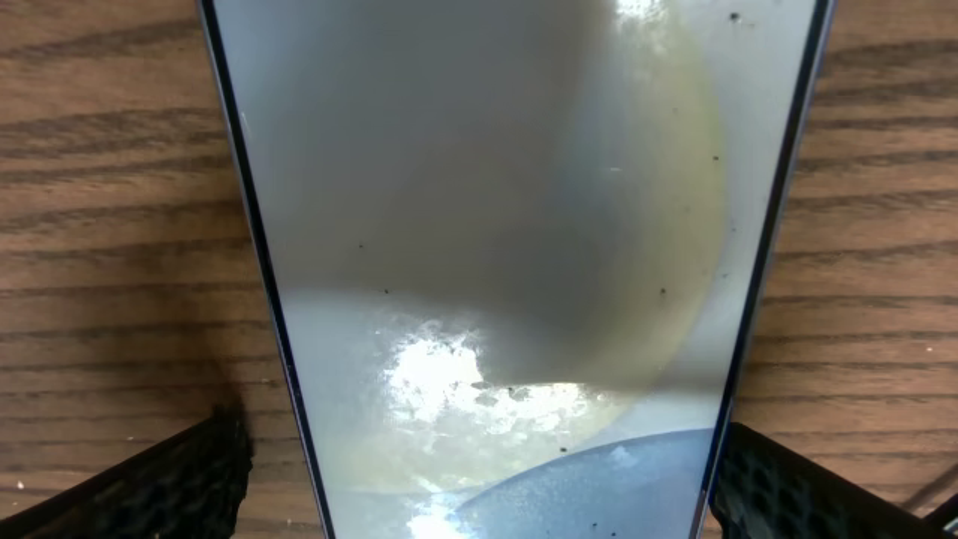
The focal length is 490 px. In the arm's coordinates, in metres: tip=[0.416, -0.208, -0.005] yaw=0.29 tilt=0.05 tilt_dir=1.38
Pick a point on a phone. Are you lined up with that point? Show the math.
Phone: at (517, 157)
Spot straight below the gripper: (475, 442)
Offset right in the picture ~ 0.005 m
Offset up in the picture ~ 0.055 m
Picture right, in the arm's axes = (cos(yaw), sin(yaw)) = (cos(0.29), sin(0.29)) = (0.958, 0.286)
Picture up, in the arm's axes = (-sin(yaw), cos(yaw)) = (-0.286, 0.958)
Move = offset right * picture right + offset up * picture up = 0.005 * (0.958, 0.286) + 0.055 * (-0.286, 0.958) = (-0.011, 0.054) m
New position = tip + move = (0.416, -0.208) + (-0.011, 0.054) = (0.405, -0.154) m
Length of the move = sqrt((-0.011)**2 + 0.054**2) = 0.055 m
Lined up (within 0.02 m)? 0.055 >= 0.02, so no
